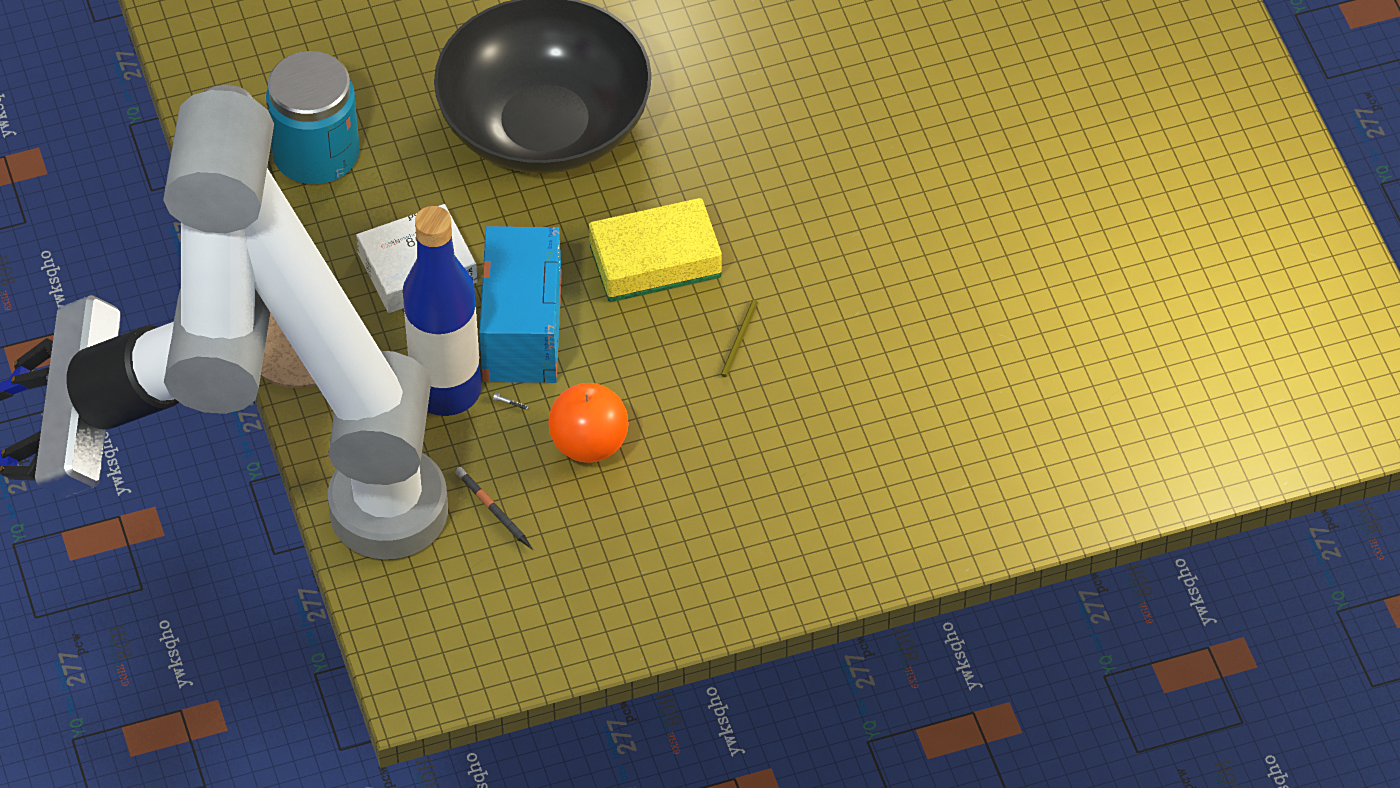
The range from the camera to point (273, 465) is 19 feet.
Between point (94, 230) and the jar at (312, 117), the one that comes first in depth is the jar at (312, 117).
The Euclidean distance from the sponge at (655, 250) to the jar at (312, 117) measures 1 foot.
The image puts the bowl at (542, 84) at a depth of 16 feet.
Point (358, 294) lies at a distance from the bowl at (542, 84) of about 1 foot.
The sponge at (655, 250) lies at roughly 16 feet from the camera.
